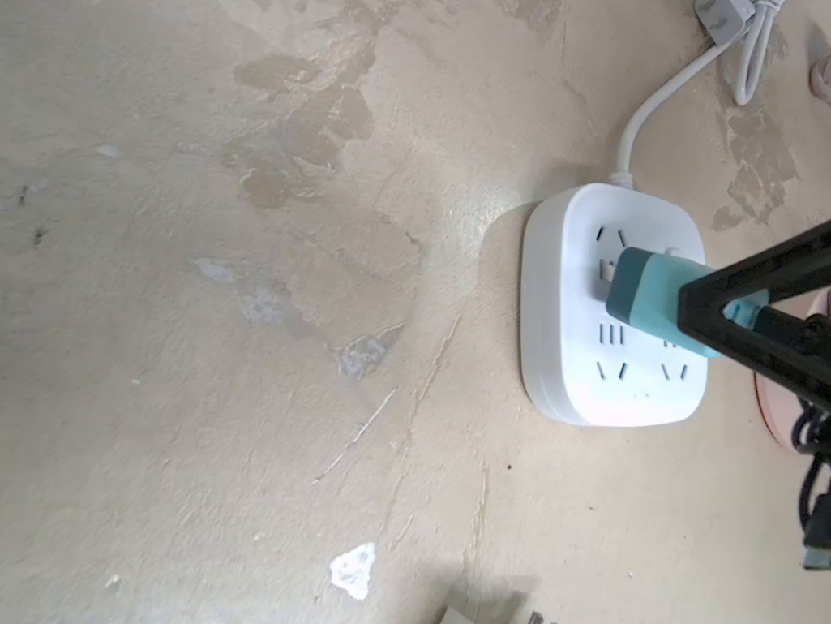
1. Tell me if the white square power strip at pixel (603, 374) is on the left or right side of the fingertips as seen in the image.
Right
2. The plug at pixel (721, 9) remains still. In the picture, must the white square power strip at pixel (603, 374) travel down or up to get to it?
Up
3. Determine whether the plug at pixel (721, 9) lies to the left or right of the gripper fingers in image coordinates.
Right
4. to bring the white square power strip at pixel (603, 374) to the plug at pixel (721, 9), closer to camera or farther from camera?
Farther
